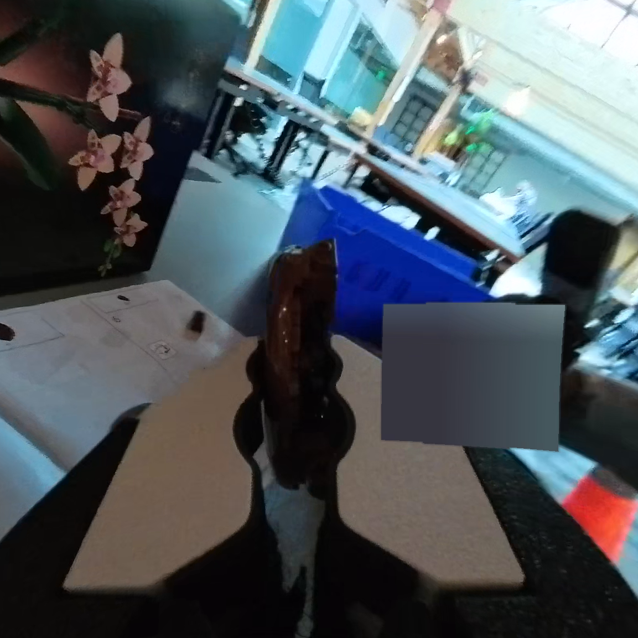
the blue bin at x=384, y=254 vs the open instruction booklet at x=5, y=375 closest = The open instruction booklet
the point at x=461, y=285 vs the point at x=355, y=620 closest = The point at x=355, y=620
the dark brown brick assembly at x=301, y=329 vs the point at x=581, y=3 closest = The dark brown brick assembly at x=301, y=329
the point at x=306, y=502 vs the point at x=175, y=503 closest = The point at x=175, y=503
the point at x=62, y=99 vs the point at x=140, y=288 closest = The point at x=62, y=99
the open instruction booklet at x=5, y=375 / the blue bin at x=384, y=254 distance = 0.31 meters
